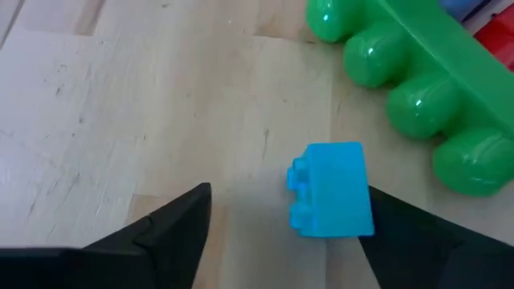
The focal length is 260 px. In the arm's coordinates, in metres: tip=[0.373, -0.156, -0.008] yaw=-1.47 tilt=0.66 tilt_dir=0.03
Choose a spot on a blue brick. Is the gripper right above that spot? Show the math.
Blue brick: pixel (332, 191)
Going straight down, the gripper lands at: (283, 192)
Gap right in the picture: about 0.013 m
Gap up in the picture: about -0.003 m
Picture right, in the arm's axes = (cos(yaw), sin(yaw)) = (cos(-1.47), sin(-1.47)) = (0.101, -0.995)
Picture up, in the arm's axes = (-sin(yaw), cos(yaw)) = (0.995, 0.101)
Move = gap right * picture right + gap up * picture up = 0.013 * (0.101, -0.995) + (-0.003) * (0.995, 0.101) = (-0.002, -0.013) m
Goal = tip + move = (0.373, -0.156) + (-0.002, -0.013) = (0.371, -0.169) m
Length of the move = sqrt((-0.002)^2 + (-0.013)^2) = 0.013 m
Lined up (within 0.02 m)? 0.013 < 0.02, so yes
